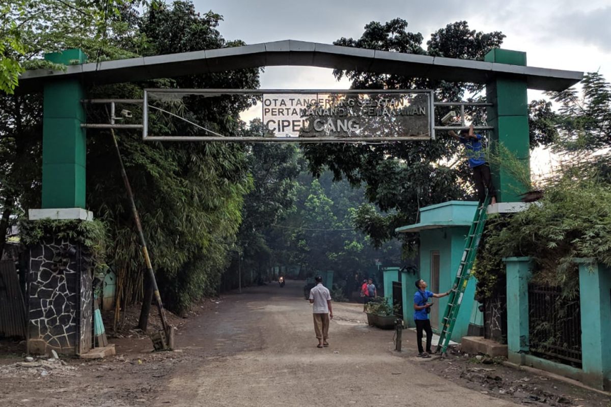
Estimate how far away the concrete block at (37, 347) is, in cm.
1078.1
